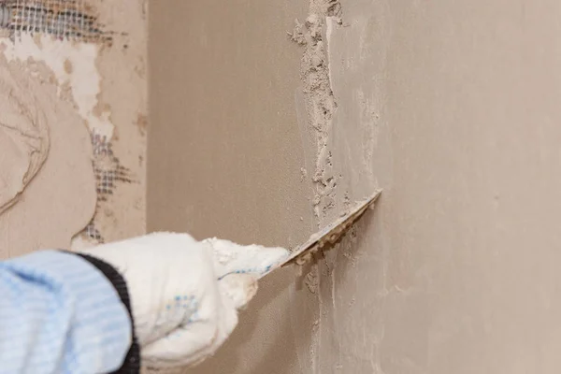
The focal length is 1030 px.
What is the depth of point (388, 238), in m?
0.98
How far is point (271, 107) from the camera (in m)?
1.20
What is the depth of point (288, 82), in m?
1.16
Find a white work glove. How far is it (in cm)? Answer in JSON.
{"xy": [186, 291], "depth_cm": 85.4}
